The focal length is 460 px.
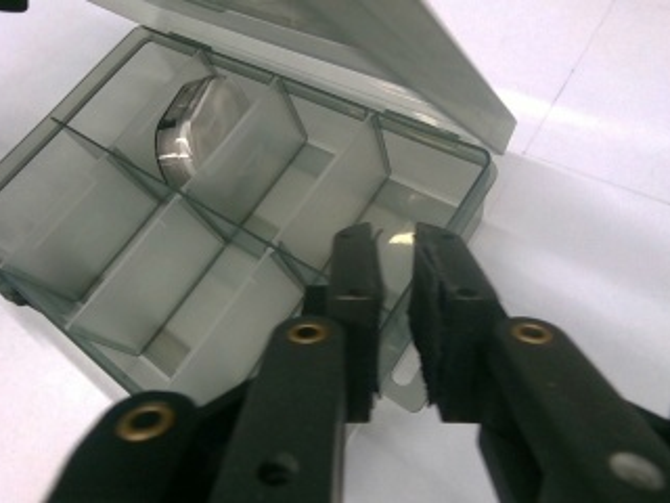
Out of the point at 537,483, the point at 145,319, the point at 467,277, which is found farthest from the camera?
the point at 145,319

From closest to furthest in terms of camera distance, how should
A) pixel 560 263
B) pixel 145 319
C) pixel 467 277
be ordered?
pixel 467 277, pixel 560 263, pixel 145 319

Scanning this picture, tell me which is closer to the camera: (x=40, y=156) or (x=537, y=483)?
(x=537, y=483)

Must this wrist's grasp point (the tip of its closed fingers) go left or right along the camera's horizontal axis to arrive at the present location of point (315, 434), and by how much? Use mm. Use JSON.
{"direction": "left", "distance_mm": 17}

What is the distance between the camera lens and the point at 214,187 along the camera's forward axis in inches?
7.40

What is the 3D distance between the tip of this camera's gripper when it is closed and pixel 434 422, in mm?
73

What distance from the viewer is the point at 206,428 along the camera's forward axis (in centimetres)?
6.3

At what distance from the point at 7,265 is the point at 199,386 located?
0.096m

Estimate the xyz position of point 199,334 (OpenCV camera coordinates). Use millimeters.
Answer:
(-57, 35, 195)

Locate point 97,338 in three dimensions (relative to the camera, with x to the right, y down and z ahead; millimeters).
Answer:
(-88, 32, 173)

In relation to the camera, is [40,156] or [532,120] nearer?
[532,120]

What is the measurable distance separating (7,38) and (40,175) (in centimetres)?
19.2

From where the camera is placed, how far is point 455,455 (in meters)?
0.151

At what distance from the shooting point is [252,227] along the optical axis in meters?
0.211

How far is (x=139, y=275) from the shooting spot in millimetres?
176

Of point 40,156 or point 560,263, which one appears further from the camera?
point 40,156

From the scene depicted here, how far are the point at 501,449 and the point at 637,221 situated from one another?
14.0 centimetres

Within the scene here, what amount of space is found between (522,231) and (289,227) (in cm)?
9.3

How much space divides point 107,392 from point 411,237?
0.143 metres

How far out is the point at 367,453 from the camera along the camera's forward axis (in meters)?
0.158

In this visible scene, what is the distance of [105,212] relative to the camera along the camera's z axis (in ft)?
0.685

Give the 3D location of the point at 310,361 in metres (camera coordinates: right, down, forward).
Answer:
(-0.003, 0.016, 0.067)

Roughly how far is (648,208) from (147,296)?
0.199 metres

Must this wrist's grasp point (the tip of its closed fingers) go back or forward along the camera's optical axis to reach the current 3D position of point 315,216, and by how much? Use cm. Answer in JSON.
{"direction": "forward", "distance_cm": 5.7}

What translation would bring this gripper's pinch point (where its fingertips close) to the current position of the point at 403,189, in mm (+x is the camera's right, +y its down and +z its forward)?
(16, -34, 87)

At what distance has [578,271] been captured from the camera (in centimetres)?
16.6

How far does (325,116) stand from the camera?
0.191 m
